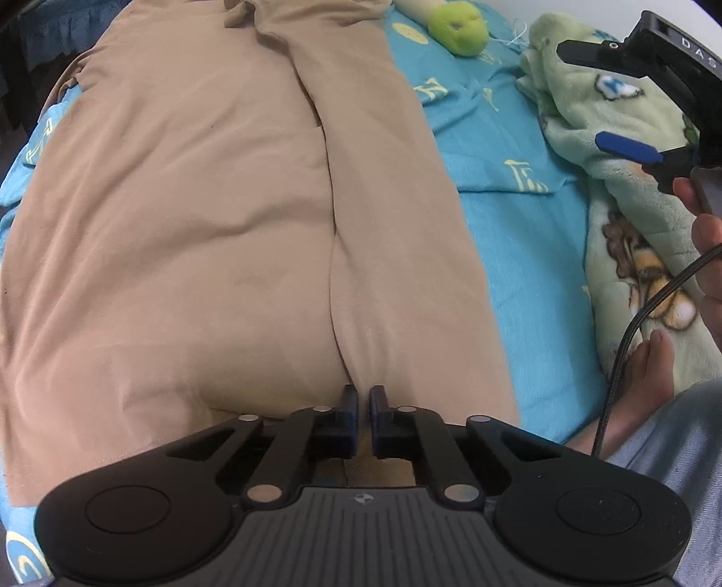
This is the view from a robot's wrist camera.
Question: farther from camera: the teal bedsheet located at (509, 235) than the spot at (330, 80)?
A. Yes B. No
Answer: A. Yes

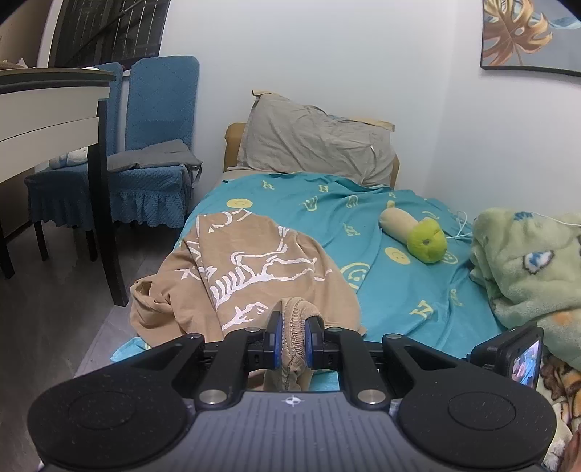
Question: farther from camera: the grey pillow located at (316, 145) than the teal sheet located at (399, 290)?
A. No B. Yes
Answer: B. Yes

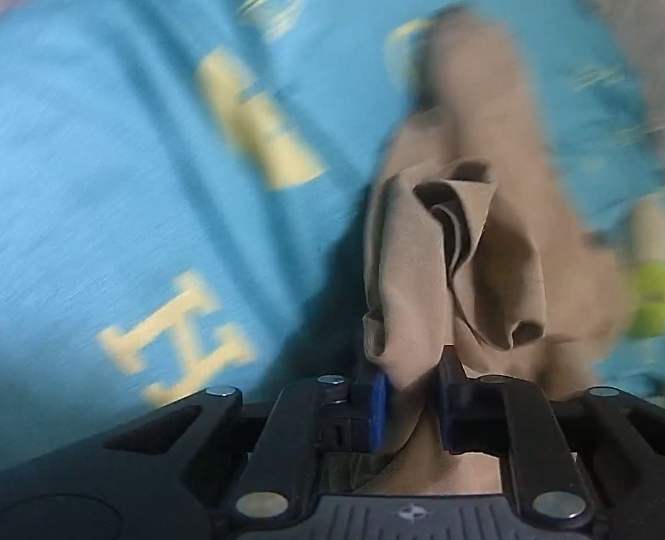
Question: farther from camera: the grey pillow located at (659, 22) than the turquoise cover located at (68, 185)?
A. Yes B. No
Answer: A. Yes

